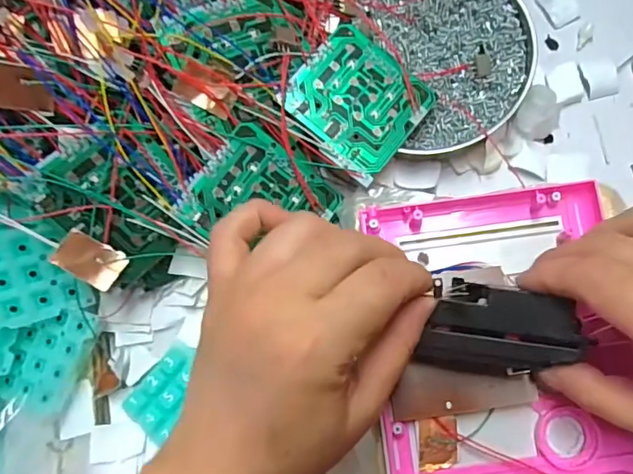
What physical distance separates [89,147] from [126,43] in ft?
0.184

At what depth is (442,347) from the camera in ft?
0.755

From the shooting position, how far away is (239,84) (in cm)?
28.8

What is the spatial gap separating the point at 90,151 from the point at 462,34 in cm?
23.1

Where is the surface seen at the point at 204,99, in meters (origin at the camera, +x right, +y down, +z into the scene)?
(-0.058, -0.073, 0.289)

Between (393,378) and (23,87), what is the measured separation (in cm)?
21.7

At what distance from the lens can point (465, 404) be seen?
0.801 feet

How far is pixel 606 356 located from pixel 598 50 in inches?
8.50

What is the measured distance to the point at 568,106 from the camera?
31.0 cm

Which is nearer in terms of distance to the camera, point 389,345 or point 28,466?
point 389,345

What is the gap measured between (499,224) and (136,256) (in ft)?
0.663

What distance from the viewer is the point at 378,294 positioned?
183 millimetres

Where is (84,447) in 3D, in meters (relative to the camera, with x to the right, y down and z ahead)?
(-0.128, 0.119, 0.297)

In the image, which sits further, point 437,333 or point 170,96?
point 170,96

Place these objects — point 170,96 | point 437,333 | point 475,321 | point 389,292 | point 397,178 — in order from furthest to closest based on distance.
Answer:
point 397,178, point 170,96, point 475,321, point 437,333, point 389,292

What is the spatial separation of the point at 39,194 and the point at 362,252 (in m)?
0.175

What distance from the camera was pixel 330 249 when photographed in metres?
0.199

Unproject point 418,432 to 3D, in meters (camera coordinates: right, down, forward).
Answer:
(0.054, 0.102, 0.249)

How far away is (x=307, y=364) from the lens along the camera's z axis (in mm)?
169

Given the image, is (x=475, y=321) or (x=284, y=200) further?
(x=284, y=200)

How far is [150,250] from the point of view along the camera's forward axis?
0.967 feet

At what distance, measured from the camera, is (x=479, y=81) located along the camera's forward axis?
31.4 cm

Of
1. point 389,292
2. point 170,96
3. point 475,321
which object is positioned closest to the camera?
point 389,292
